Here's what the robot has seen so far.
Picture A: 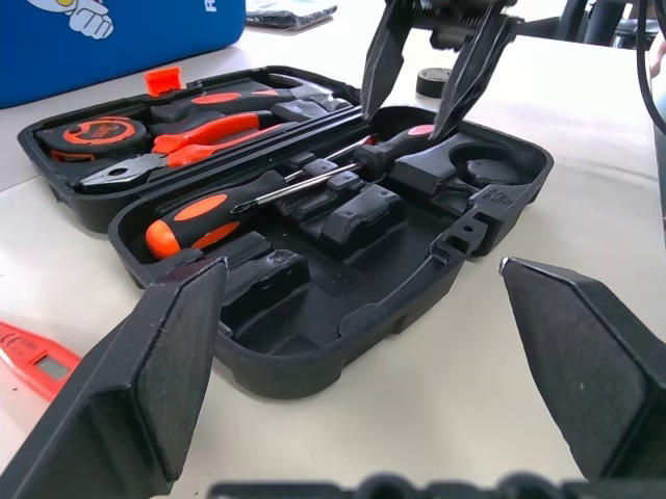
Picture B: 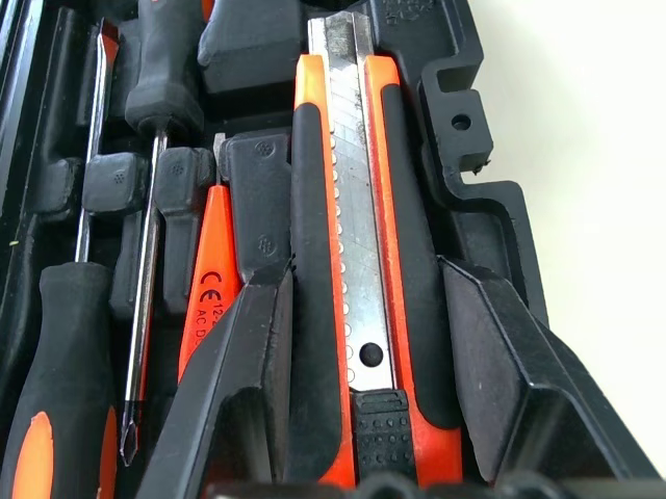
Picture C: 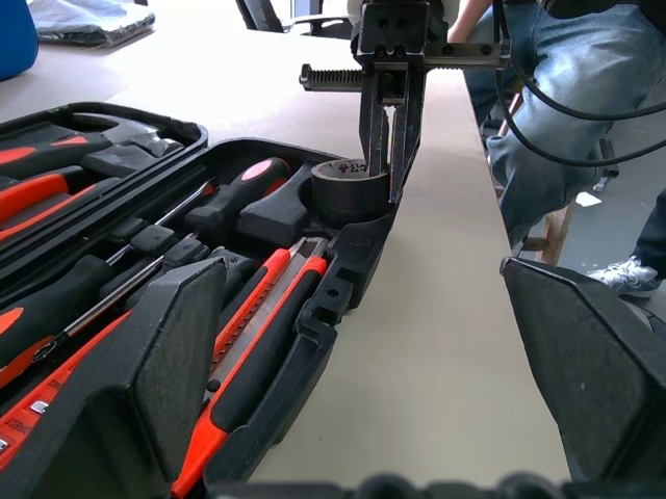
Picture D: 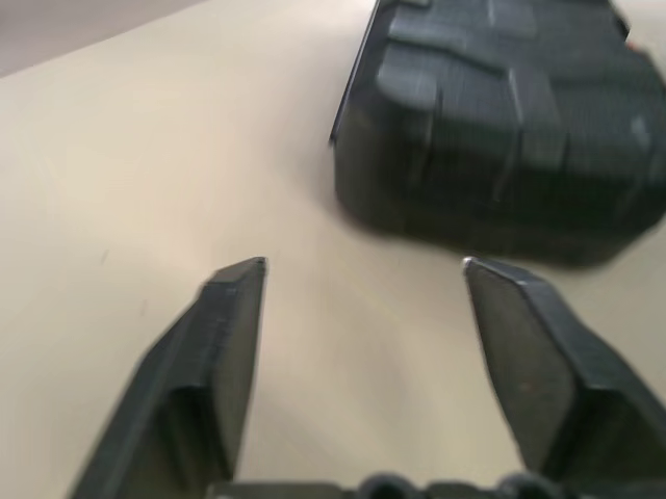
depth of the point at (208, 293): 0.07 m
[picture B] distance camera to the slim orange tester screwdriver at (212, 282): 0.10 m
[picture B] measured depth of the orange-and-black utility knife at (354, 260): 0.09 m
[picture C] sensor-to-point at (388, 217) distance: 0.22 m
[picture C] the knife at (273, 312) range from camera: 0.18 m
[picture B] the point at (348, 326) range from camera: 0.09 m
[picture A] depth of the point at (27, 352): 0.16 m
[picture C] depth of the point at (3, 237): 0.19 m
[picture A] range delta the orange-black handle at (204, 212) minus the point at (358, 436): 0.07 m
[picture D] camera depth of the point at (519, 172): 0.15 m
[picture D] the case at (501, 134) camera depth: 0.14 m
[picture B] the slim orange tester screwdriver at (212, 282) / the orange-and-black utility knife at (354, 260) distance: 0.04 m
